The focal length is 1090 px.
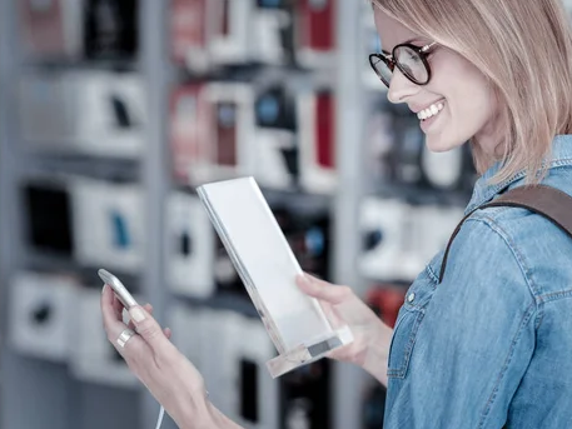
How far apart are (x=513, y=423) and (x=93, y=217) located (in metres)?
3.50

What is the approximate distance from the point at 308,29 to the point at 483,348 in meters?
2.79

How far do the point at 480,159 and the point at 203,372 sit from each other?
9.31ft

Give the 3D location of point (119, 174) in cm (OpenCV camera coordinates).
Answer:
(-77, -19, 509)

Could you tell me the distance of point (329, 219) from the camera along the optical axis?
4.01 m

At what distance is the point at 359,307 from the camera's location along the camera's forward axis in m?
1.88

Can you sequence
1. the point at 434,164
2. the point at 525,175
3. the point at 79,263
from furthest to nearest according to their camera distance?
the point at 79,263, the point at 434,164, the point at 525,175

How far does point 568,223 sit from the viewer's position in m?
1.29

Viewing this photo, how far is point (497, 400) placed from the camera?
1.28 metres

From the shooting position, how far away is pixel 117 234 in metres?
4.61

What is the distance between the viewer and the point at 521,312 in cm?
126

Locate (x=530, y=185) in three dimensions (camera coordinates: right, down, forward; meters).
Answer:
(0.30, -0.04, 1.35)

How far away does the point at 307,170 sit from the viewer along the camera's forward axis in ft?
13.1

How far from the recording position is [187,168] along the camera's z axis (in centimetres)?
427

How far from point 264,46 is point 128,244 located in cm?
109

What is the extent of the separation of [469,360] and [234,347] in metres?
3.01

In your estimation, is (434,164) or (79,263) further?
(79,263)

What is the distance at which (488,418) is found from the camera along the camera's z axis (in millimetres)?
1285

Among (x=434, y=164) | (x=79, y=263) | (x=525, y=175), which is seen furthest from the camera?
(x=79, y=263)

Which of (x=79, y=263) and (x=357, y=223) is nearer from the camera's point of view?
(x=357, y=223)

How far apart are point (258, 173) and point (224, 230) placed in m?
2.49

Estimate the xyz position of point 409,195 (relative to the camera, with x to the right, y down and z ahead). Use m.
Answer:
(0.46, -0.07, 4.06)
